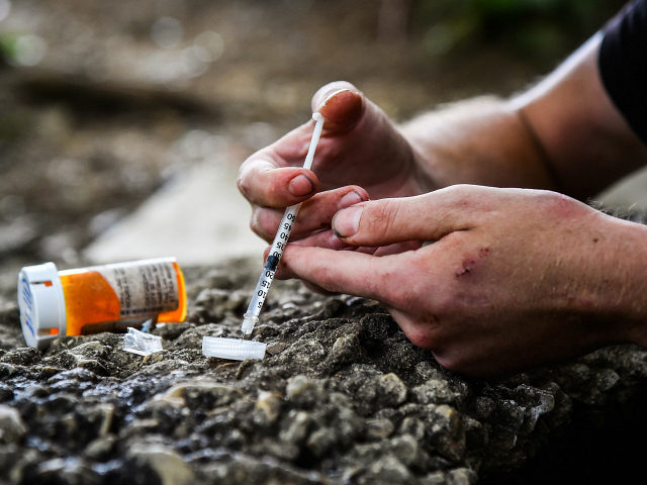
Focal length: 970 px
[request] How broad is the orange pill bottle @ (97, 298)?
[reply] 0.034 m
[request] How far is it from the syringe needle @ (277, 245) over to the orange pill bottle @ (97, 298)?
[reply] 0.100 m
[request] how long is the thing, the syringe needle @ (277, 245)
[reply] 0.118 m
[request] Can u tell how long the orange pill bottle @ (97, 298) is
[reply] 0.087 m
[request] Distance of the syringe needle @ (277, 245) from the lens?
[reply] 0.496 m
